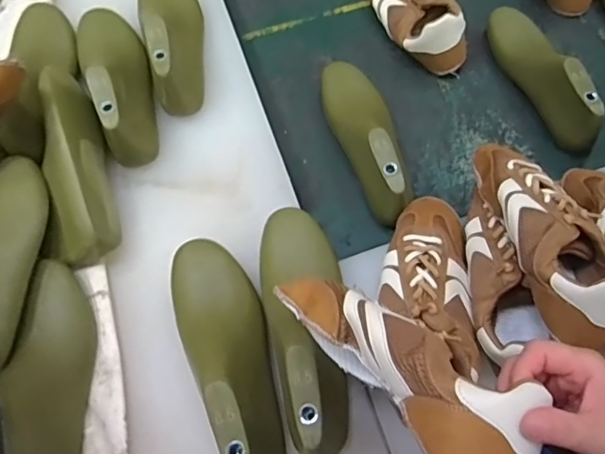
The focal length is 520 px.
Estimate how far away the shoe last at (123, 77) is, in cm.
65.5
